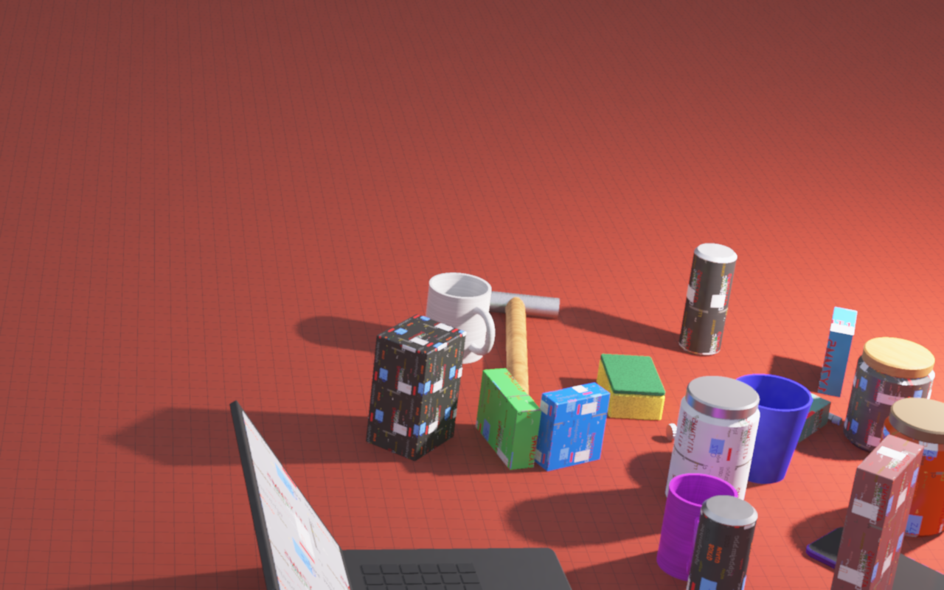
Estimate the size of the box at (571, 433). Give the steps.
Real size ≈ 8.9 cm
Endpoints: (568, 466), (576, 387)
Size in the image = √((576 − 568)² + (466 − 387)²) = 79 px
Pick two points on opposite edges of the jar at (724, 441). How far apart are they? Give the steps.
Real size ≈ 8.2 cm
Endpoints: (676, 433), (753, 447)
Size in the image = √((753 − 676)² + (447 − 433)²) = 78 px
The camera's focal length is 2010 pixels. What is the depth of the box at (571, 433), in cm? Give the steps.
Depth = focal length × real size ÷ size in the image = 2010 × 8.9 ÷ 79 = 226.4 cm
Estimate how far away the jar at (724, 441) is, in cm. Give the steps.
Depth = focal length × real size ÷ size in the image = 2010 × 8.2 ÷ 78 = 211.3 cm
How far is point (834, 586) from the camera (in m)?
1.947
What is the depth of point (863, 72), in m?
3.766
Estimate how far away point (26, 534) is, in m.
1.961
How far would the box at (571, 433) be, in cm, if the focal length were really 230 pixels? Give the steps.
Depth = focal length × real size ÷ size in the image = 230 × 8.9 ÷ 79 = 25.9 cm
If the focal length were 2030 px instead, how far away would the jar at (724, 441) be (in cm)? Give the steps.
Depth = focal length × real size ÷ size in the image = 2030 × 8.2 ÷ 78 = 213.4 cm
